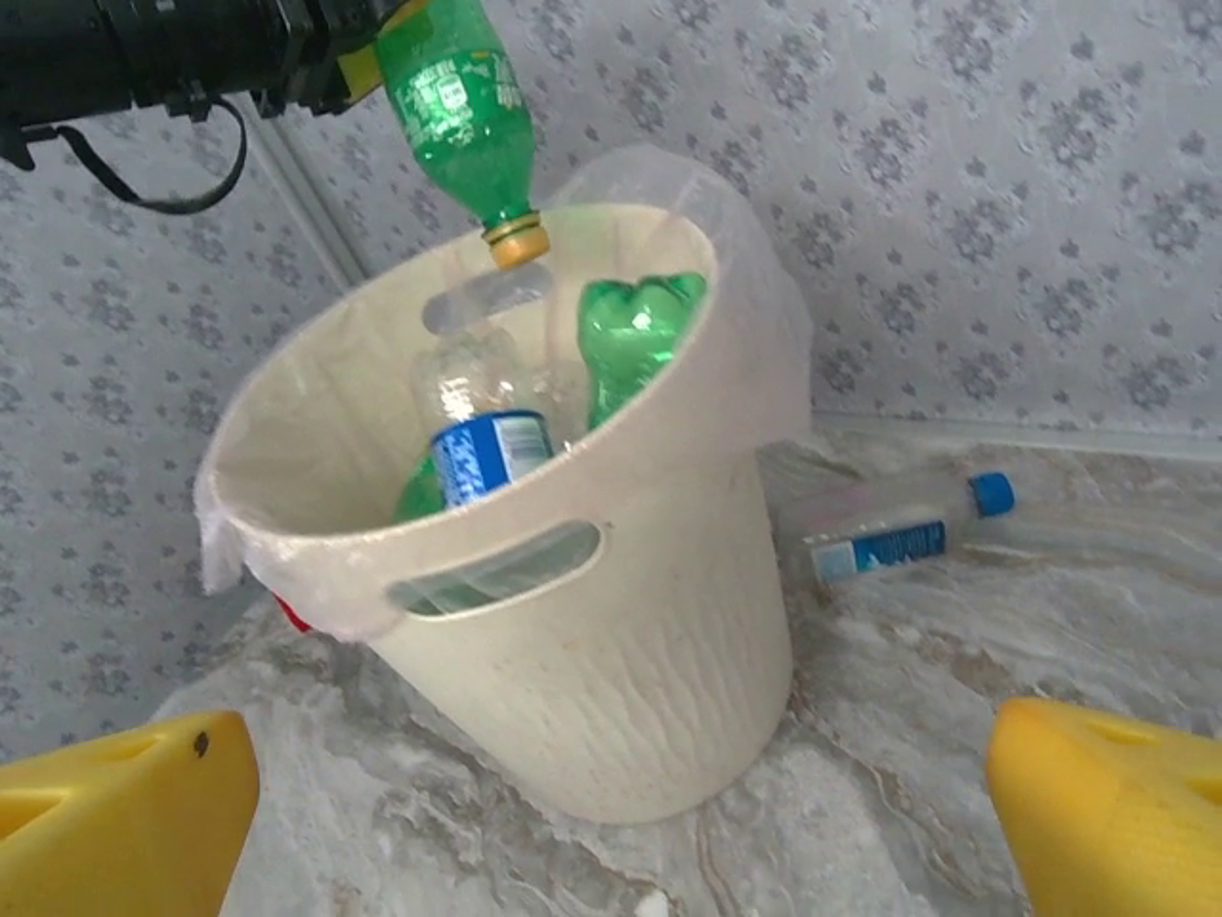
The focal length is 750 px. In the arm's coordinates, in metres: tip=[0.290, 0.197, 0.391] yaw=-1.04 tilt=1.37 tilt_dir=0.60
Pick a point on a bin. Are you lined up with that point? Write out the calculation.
Bin: at (621, 686)
Where the gripper would land if it went straight down: below the picture
Offset right in the picture ≈ -0.068 m
Offset up in the picture ≈ 0.164 m
Picture right, in the arm's axes = (cos(yaw), sin(yaw)) = (cos(-1.04), sin(-1.04)) = (0.506, -0.862)
Picture up, in the arm's axes = (-sin(yaw), cos(yaw)) = (0.862, 0.506)
Move = offset right × picture right + offset up × picture up = -0.068 × (0.506, -0.862) + 0.164 × (0.862, 0.506) = (0.107, 0.142) m
New position = tip + move = (0.290, 0.197) + (0.107, 0.142) = (0.397, 0.339) m
Distance to move = √(0.107² + 0.142²) = 0.178 m
Lined up (within 0.02 m)? 0.178 ≥ 0.02, so no
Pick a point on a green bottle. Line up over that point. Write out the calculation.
Green bottle: at (451, 86)
Where the gripper would land if it went straight down: below the picture
Offset right in the picture ≈ -0.062 m
Offset up in the picture ≈ 0.319 m
Picture right, in the arm's axes = (cos(yaw), sin(yaw)) = (cos(-1.04), sin(-1.04)) = (0.506, -0.862)
Picture up, in the arm's axes = (-sin(yaw), cos(yaw)) = (0.862, 0.506)
Move = offset right × picture right + offset up × picture up = -0.062 × (0.506, -0.862) + 0.319 × (0.862, 0.506) = (0.244, 0.215) m
New position = tip + move = (0.290, 0.197) + (0.244, 0.215) = (0.534, 0.412) m
Distance to move = √(0.244² + 0.215²) = 0.325 m
Lined up before moving (within 0.02 m)? 0.325 ≥ 0.02, so no
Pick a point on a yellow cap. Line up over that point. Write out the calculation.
Yellow cap: at (520, 239)
Where the gripper would land if it went straight down: below the picture
Offset right in the picture ≈ -0.059 m
Offset up in the picture ≈ 0.310 m
Picture right, in the arm's axes = (cos(yaw), sin(yaw)) = (cos(-1.04), sin(-1.04)) = (0.506, -0.862)
Picture up, in the arm's axes = (-sin(yaw), cos(yaw)) = (0.862, 0.506)
Move = offset right × picture right + offset up × picture up = -0.059 × (0.506, -0.862) + 0.310 × (0.862, 0.506) = (0.237, 0.208) m
New position = tip + move = (0.290, 0.197) + (0.237, 0.208) = (0.527, 0.405) m
Distance to move = √(0.237² + 0.208²) = 0.315 m
Lined up before moving (within 0.02 m)? 0.315 ≥ 0.02, so no
